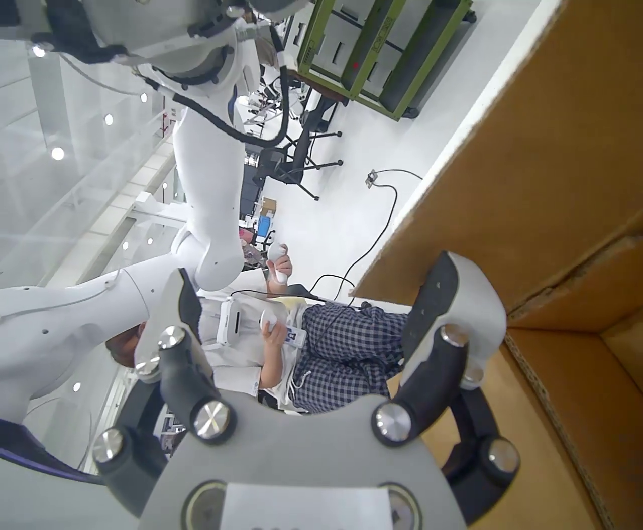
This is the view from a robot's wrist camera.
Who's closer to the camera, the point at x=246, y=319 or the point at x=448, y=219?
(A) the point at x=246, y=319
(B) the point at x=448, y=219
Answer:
B
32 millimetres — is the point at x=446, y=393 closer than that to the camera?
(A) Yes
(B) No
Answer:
B
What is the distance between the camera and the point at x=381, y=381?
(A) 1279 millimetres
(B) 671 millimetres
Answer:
B
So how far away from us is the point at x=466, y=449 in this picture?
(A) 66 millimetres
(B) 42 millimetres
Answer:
A
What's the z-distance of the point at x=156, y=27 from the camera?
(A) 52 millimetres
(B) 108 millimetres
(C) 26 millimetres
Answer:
B
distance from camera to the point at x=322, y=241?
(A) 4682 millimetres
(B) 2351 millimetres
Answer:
B
